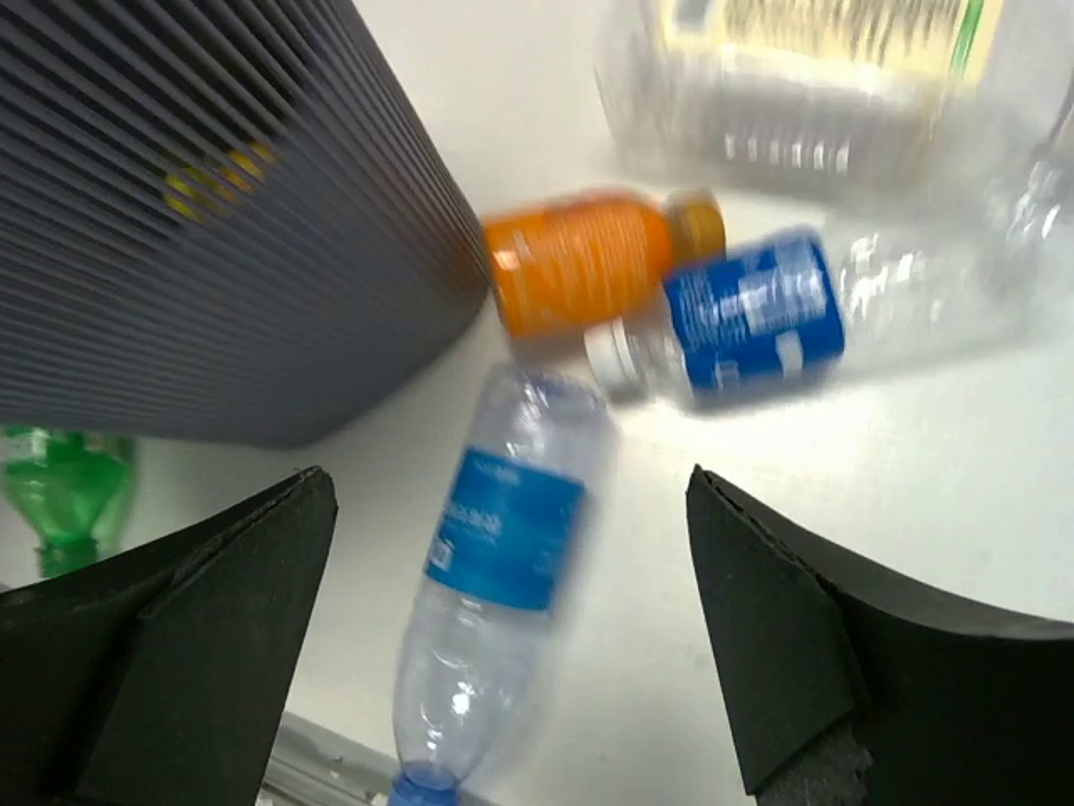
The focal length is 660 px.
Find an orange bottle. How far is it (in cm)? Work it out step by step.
Position in the image: (579, 261)
Opposite edges: (493, 281), (724, 229)
Size in the image = sqrt((724 - 493)^2 + (281 - 229)^2) = 237 px
True size ≈ 11.7 cm
Distance from the camera = focal length * true size / size in the image = 660 * 11.7 / 237 = 32.6 cm
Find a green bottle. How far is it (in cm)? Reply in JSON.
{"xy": [64, 477], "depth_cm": 39.0}
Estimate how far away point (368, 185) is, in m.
0.24
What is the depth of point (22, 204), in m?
0.16
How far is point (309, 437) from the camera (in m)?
0.38
